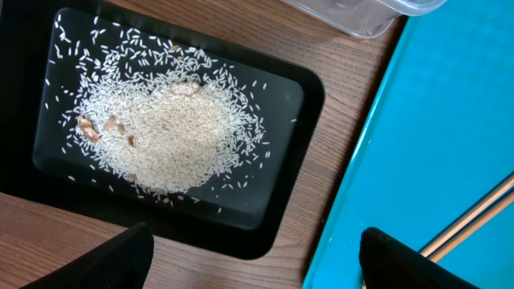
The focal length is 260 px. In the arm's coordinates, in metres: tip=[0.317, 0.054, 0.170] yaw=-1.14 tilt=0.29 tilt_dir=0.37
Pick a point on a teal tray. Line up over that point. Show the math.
Teal tray: at (432, 157)
Spot straight below the gripper: (254, 149)
Gap right in the image ~ 0.186 m
Gap up in the image ~ -0.007 m
Image right, in the arm's axes = (cos(yaw), sin(yaw)) = (cos(-1.14), sin(-1.14)) = (0.418, -0.909)
Image up, in the arm's axes = (-sin(yaw), cos(yaw)) = (0.909, 0.418)
Move = gap right * image right + gap up * image up = 0.186 * (0.418, -0.909) + (-0.007) * (0.909, 0.418) = (0.071, -0.172) m
Goal = tip + move = (0.317, 0.054) + (0.071, -0.172) = (0.388, -0.118) m
Distance to move = sqrt(0.071**2 + (-0.172)**2) = 0.186 m
Lined up before moving (within 0.02 m)? 0.186 >= 0.02, so no
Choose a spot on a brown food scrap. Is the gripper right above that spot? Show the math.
Brown food scrap: at (109, 124)
Spot straight below the gripper: (254, 149)
Gap right in the image ~ -0.144 m
Gap up in the image ~ 0.025 m
Image right, in the arm's axes = (cos(yaw), sin(yaw)) = (cos(-1.14), sin(-1.14)) = (0.418, -0.909)
Image up, in the arm's axes = (-sin(yaw), cos(yaw)) = (0.909, 0.418)
Move = gap right * image right + gap up * image up = -0.144 * (0.418, -0.909) + 0.025 * (0.909, 0.418) = (-0.037, 0.141) m
Goal = tip + move = (0.317, 0.054) + (-0.037, 0.141) = (0.280, 0.195) m
Distance to move = sqrt((-0.037)**2 + 0.141**2) = 0.146 m
Lined up (within 0.02 m)? 0.146 >= 0.02, so no
